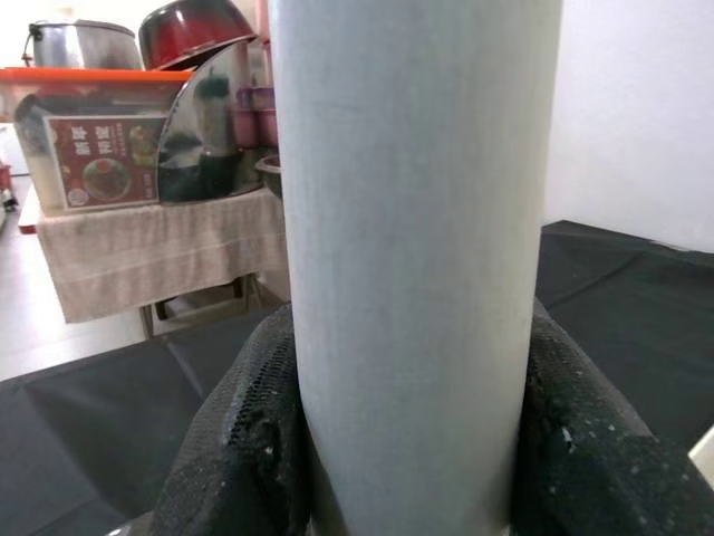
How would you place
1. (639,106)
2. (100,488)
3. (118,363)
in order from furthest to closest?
1. (639,106)
2. (118,363)
3. (100,488)

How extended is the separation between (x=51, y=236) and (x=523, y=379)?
0.912 metres

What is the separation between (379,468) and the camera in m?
0.059

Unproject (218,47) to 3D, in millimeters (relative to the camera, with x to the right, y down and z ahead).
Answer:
(-277, -431, 887)

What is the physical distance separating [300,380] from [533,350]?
3.5 cm

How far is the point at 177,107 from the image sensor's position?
861 millimetres

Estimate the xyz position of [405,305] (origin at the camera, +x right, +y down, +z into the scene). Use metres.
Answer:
(0.006, 0.005, 0.054)

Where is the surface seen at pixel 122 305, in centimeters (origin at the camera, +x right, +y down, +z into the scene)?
(-46.0, 7.8, 87.5)

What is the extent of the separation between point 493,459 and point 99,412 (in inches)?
15.35

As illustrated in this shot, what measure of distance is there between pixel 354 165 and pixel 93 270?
0.922 meters

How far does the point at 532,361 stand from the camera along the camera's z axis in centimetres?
6.7

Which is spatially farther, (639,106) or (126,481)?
(639,106)

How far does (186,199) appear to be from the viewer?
35.83 inches

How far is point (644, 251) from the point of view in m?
0.575

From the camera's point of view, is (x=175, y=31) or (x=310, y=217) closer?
(x=310, y=217)

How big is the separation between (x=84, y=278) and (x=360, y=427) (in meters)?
0.919

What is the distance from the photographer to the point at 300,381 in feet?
0.214

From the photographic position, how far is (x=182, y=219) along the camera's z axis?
90.2 cm

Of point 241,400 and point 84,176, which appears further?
point 84,176

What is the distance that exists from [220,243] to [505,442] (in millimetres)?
947

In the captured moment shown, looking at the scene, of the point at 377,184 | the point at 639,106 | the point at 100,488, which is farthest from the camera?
the point at 639,106

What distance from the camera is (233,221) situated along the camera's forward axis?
957 millimetres

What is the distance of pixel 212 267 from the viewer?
0.958 meters
